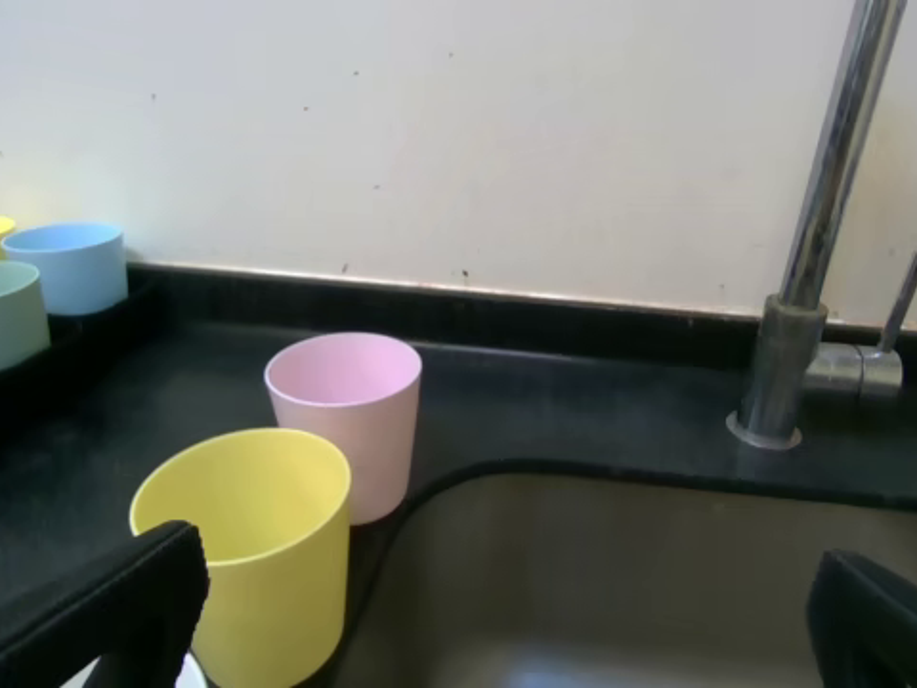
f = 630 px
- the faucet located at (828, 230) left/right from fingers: Right 6.9 inches
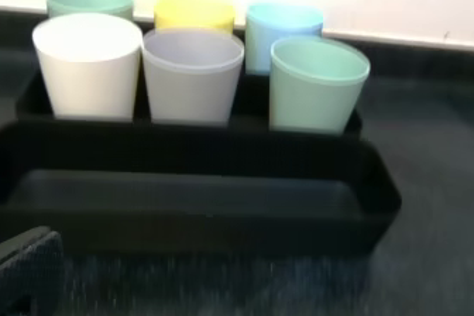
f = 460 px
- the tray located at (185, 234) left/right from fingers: Left 2.0 inches
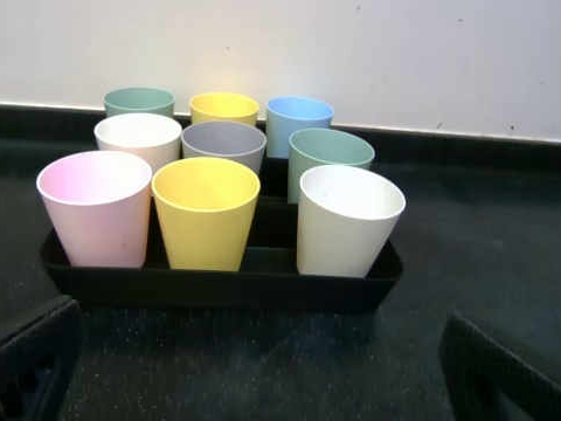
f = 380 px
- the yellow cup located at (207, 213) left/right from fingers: Left 1.2 inches
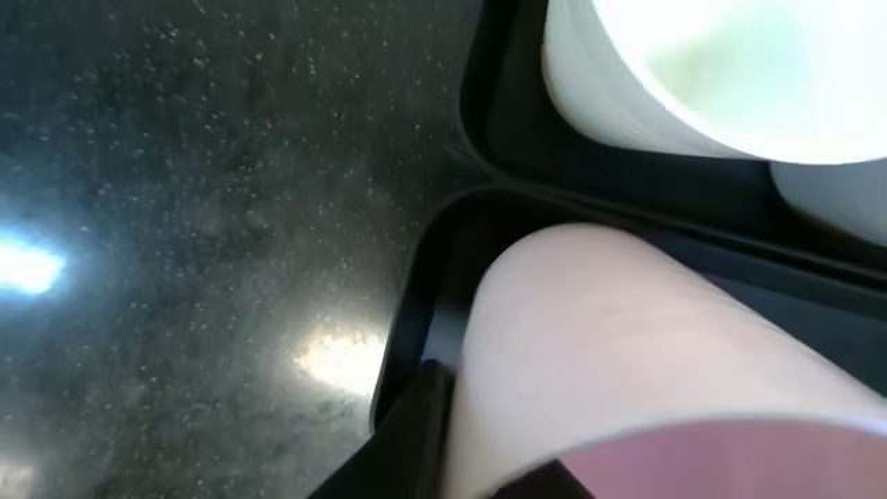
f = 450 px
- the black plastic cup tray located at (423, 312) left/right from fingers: Left 0.3 inches
